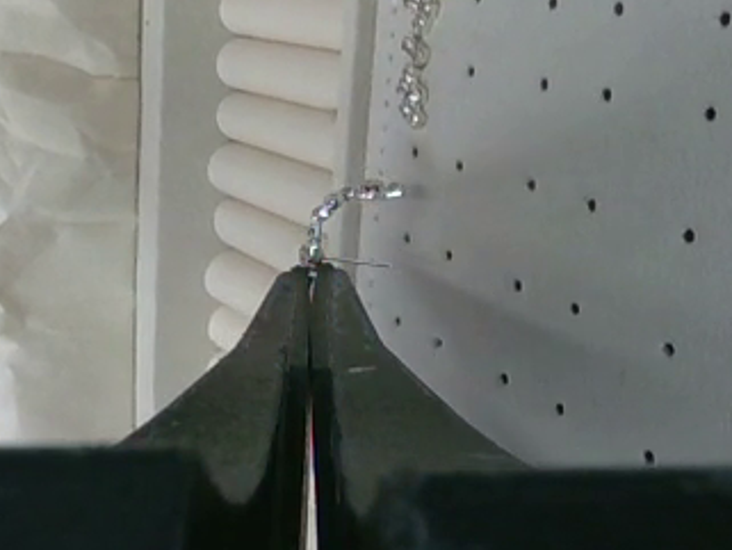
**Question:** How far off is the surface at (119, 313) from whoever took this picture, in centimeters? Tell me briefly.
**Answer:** About 24.5cm from the camera.

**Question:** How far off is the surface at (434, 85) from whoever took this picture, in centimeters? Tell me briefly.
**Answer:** About 15.5cm from the camera.

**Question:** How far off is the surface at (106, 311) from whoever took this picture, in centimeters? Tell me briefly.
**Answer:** About 24.3cm from the camera.

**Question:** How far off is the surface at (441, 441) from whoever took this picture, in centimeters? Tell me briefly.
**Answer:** About 8.6cm from the camera.

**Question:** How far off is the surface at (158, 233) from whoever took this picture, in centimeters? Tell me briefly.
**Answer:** About 22.9cm from the camera.

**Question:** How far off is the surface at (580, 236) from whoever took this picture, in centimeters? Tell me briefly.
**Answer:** About 13.5cm from the camera.

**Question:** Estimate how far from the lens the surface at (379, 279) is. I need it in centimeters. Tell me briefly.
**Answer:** Around 17.5cm.

